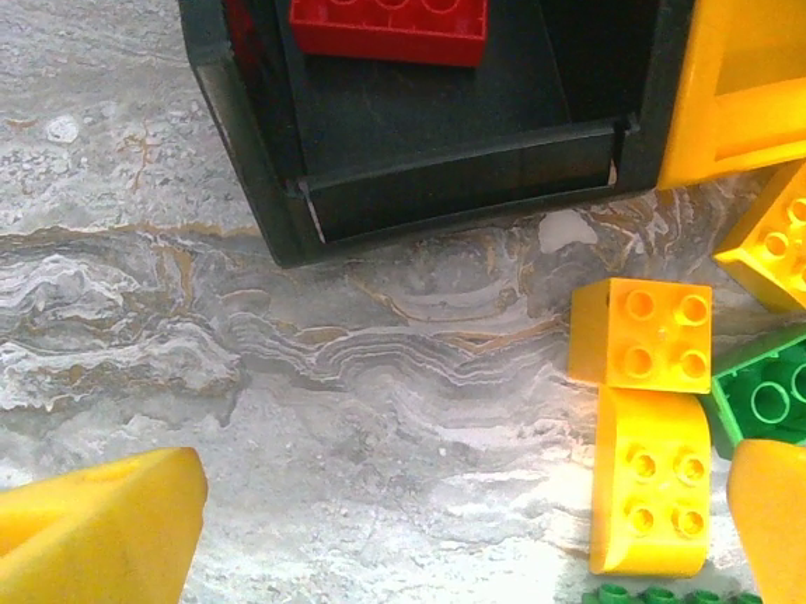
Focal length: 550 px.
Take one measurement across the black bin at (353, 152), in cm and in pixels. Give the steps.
Actual span ≈ 12.1 cm
Opposite edges: (205, 98), (674, 98)
Apparent span = 674 − 205 = 469 px
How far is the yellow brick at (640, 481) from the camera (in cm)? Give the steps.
Actual span ≈ 3.6 cm
Opposite edges: (594, 480), (709, 484)
Apparent span = √((709 − 594)² + (484 − 480)²) = 115 px
Distance from the camera = focal length × actual span ÷ apparent span = 550 × 3.6 ÷ 115 = 17.2 cm
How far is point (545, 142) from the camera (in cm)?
15.8
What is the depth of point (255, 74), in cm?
13.8
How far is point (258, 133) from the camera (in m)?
0.132
